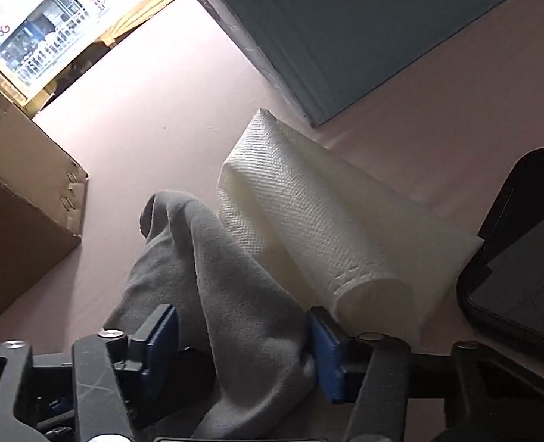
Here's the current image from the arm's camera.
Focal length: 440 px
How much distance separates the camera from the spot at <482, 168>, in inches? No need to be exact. 7 inches.
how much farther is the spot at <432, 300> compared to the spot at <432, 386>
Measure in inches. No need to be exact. 2 inches.
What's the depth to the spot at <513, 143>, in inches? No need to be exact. 7 inches.
